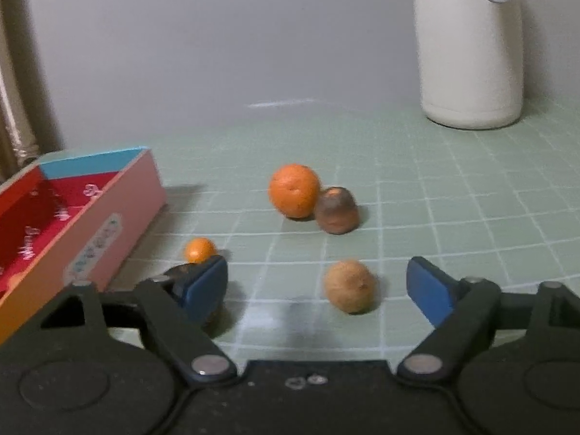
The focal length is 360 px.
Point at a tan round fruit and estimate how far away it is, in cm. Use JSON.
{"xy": [350, 285], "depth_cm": 17.4}
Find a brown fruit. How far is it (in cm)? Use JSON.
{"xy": [337, 210], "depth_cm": 24.3}
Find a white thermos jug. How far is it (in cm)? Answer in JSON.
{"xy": [470, 12], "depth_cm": 31.6}
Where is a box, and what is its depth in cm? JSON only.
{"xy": [100, 234], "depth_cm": 21.8}
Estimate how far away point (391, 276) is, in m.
0.204
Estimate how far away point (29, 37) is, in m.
0.545
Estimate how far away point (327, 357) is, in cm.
15.8
